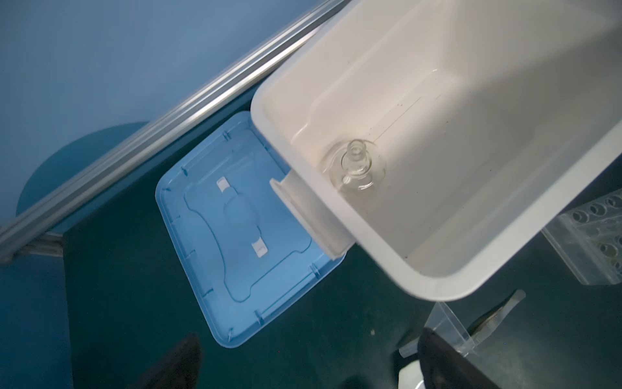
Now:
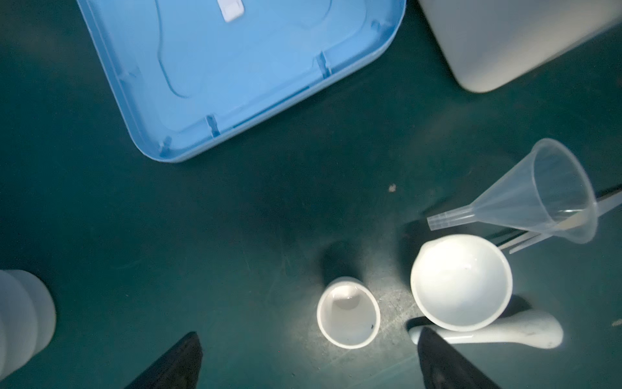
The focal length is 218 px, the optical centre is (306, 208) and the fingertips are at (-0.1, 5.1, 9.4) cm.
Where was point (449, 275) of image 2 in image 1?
out of view
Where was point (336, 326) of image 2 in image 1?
out of view
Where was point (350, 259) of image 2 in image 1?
[361, 388]
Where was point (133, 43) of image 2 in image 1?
[210, 275]
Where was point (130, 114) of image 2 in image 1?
[210, 319]
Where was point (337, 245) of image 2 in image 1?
[349, 380]
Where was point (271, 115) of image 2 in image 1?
[291, 304]
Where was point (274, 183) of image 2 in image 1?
[300, 344]
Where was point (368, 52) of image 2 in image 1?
[335, 259]
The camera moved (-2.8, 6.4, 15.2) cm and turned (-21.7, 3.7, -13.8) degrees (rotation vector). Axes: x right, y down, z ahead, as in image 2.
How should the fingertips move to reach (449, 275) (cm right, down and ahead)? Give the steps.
Match in image 1: out of view, so can't triangulate
Depth by eye ≈ 16.3 cm
Right of the camera ≈ 10.7 cm
Down from the camera ≈ 4.6 cm
Offset = (right, down, depth) - fingertips = (10.7, 4.6, 16.3) - (-0.1, 5.1, 9.4) = (10.8, -0.5, 6.9) cm
Between the fingers? no
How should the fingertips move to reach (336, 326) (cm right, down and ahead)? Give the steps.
Match in image 1: out of view, so can't triangulate
Depth by eye ≈ 16.5 cm
Right of the camera ≈ 2.2 cm
Down from the camera ≈ 8.3 cm
Offset = (right, down, depth) - fingertips = (2.2, 8.3, 16.5) - (-0.1, 5.1, 9.4) = (2.3, 3.2, 7.1) cm
Between the fingers? no
